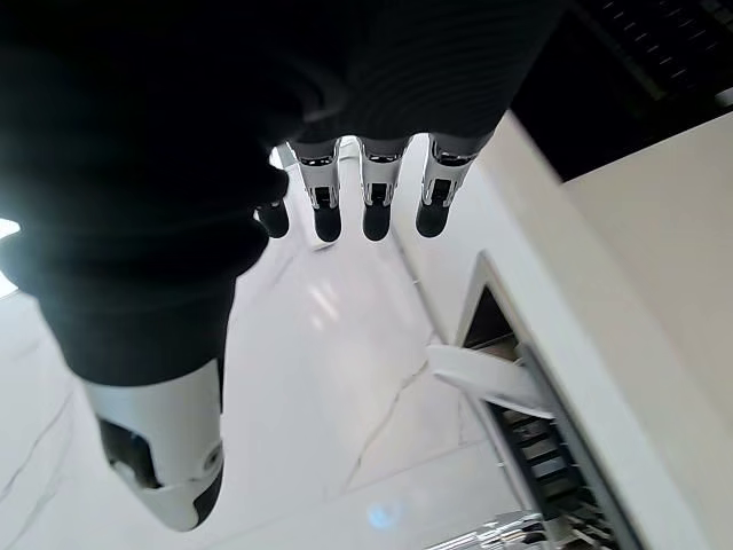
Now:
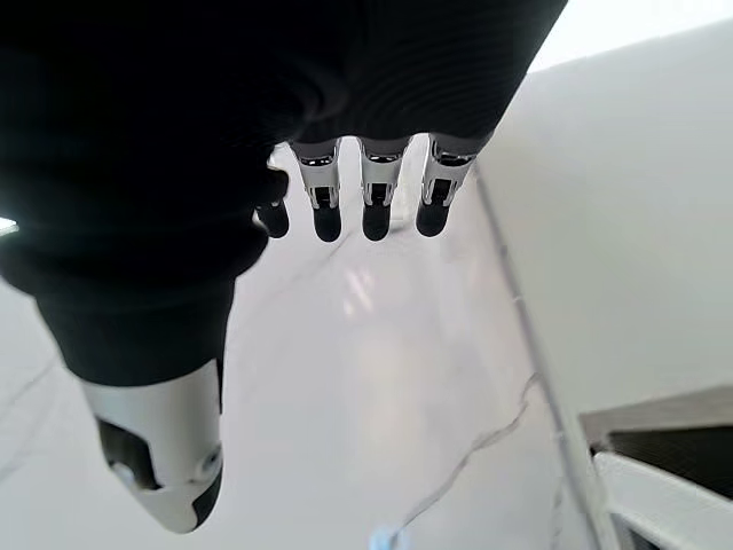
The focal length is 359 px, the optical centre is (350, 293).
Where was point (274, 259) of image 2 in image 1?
hidden
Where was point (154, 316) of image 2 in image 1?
on the gripper
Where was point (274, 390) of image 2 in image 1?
[254, 378]
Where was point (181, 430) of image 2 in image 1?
on the gripper
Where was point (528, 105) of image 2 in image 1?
hidden
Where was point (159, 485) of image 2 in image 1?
on the gripper
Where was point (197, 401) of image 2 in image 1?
on the gripper
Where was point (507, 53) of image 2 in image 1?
on the gripper
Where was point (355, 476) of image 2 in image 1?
[328, 426]
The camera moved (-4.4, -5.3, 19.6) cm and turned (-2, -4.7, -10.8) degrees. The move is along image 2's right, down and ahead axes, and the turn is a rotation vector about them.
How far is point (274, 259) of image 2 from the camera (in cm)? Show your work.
In image 1: hidden, so can't triangulate
Estimated depth: about 77.4 cm
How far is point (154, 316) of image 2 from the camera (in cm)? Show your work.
In image 1: it moves with the camera, so can't triangulate
Estimated depth: about 5.4 cm
